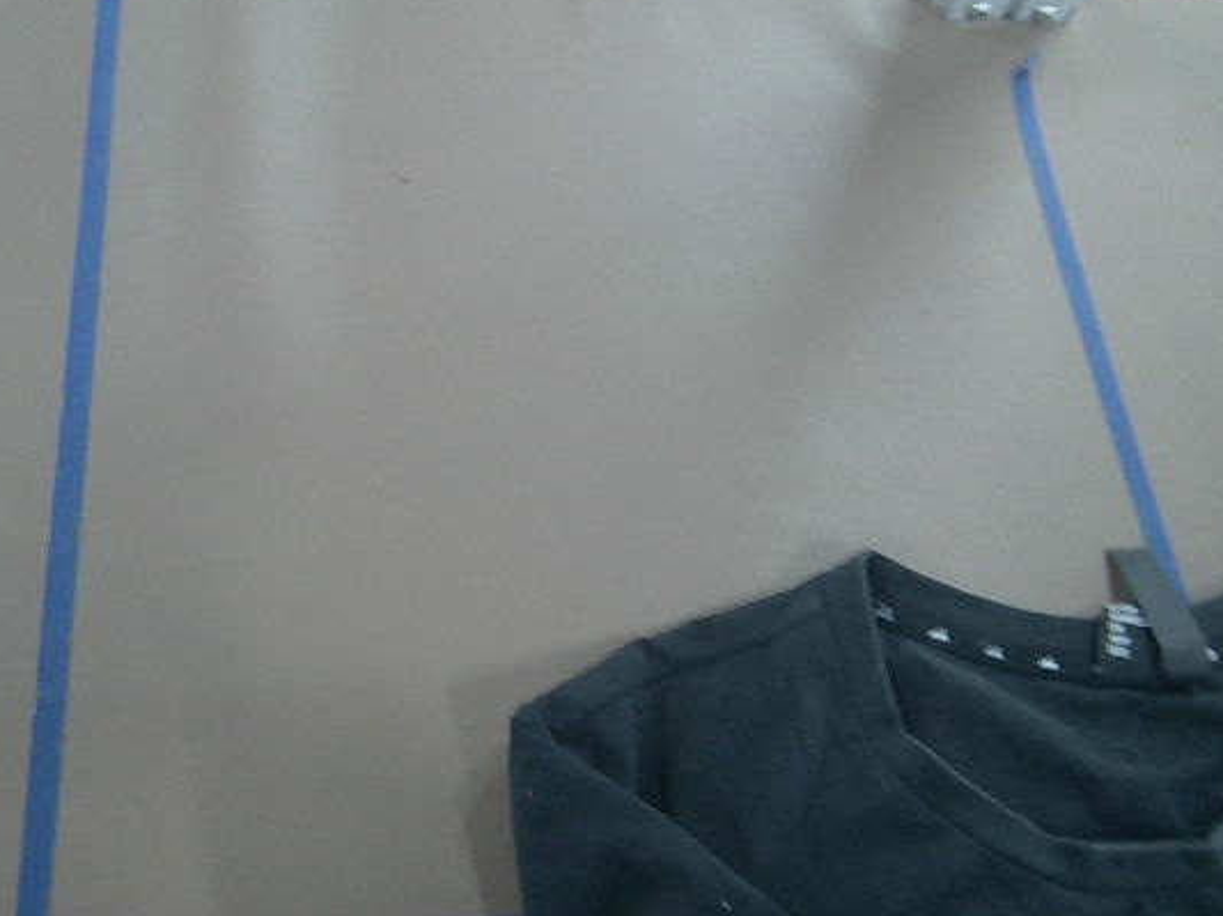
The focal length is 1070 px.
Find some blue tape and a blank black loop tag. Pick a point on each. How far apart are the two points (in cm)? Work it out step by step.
Blue tape: pixel (1104, 373), depth: about 43.2 cm
Blank black loop tag: pixel (1139, 579), depth: about 39.9 cm
Gap across the image: about 8.2 cm
Depth gap = 43.2 - 39.9 = 3.3 cm
Distance = sqrt(gap across the image^2 + depth gap^2) = sqrt(8.2^2 + 3.3^2) = 8.8 cm
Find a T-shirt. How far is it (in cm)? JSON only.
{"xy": [879, 816], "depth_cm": 35.7}
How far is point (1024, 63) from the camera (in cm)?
48.8
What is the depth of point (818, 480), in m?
0.402
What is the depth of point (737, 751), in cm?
36.0
